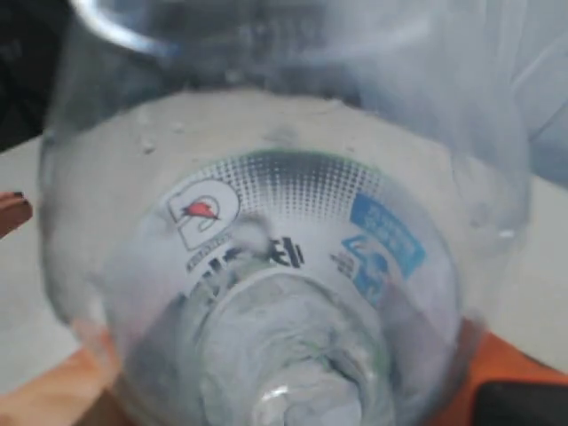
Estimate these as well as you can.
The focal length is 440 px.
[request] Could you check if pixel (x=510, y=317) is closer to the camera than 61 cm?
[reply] Yes
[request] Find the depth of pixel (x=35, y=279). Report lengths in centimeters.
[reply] Around 53.3 cm.
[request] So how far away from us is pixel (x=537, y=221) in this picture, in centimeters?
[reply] Estimated at 53.9 cm.
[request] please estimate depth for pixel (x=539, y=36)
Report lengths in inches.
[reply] It's roughly 22.8 in from the lens.
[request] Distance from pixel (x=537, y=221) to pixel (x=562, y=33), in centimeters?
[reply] My estimate is 24.1 cm.
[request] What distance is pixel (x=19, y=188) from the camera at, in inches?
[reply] Around 26.2 in.
